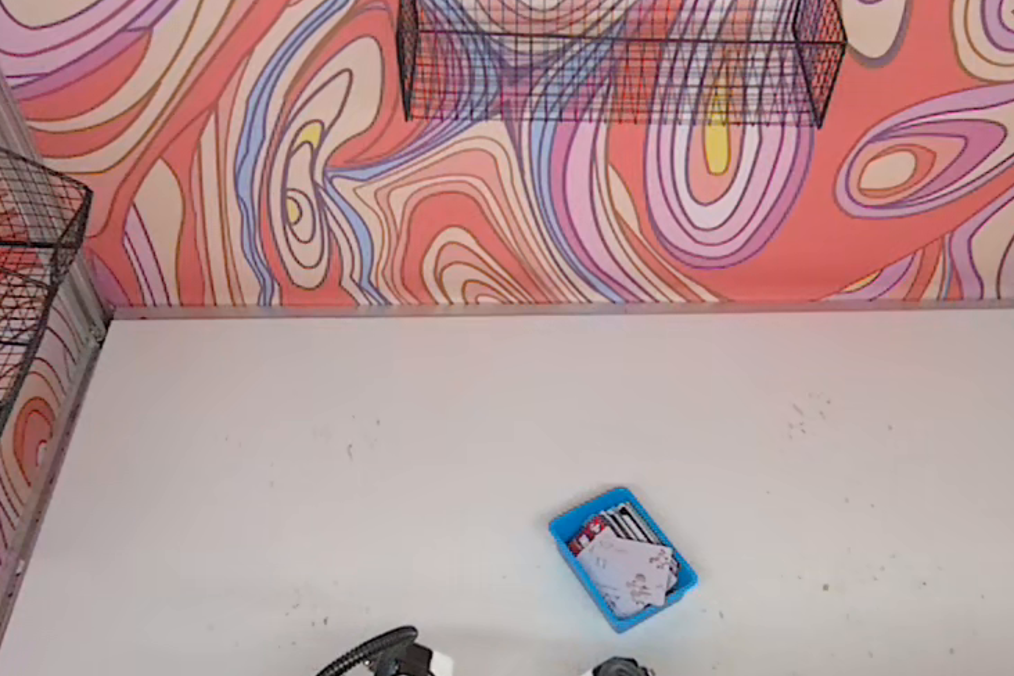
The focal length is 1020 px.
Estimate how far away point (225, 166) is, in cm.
112.8
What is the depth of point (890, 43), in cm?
103.9
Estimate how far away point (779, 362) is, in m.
1.217
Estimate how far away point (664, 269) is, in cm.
125.1
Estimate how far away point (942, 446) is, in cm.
111.7
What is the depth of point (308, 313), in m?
1.282
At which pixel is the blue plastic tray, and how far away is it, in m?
(564, 529), 1.008 m
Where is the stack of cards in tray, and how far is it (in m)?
(619, 529), 0.993 m
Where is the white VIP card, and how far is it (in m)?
(636, 575), 0.955 m
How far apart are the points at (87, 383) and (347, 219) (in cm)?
36.1
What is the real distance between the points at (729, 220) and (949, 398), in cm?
32.5
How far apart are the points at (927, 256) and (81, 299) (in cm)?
103.2
